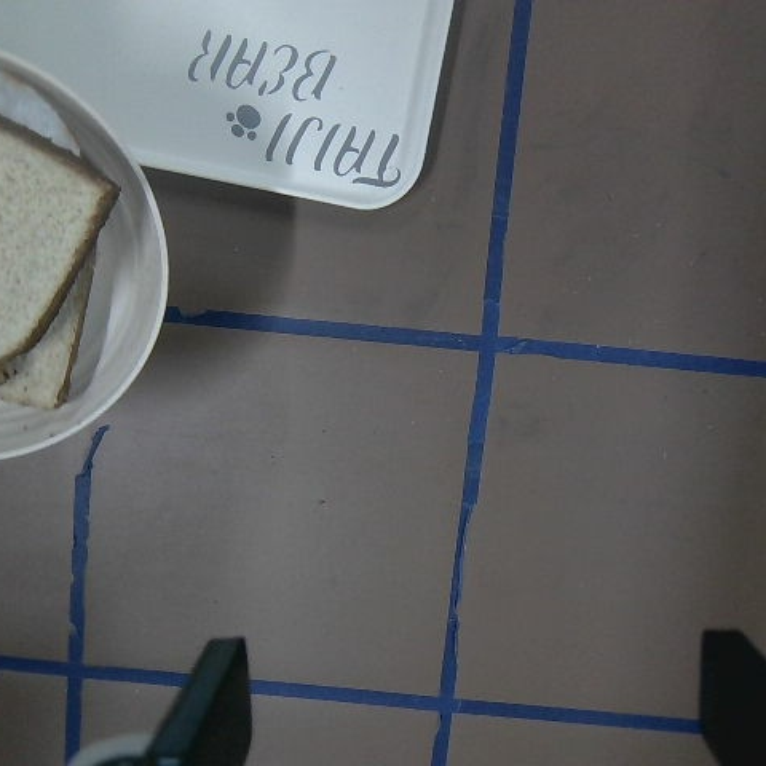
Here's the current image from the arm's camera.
In the plane at right angles to the fingers, the tool must move to align with the bread at pixel (5,211) by 18.5cm left and 11.2cm up.
Depth-wise, along the approach, the bread at pixel (5,211) lies in front of the fingers by 16.5cm.
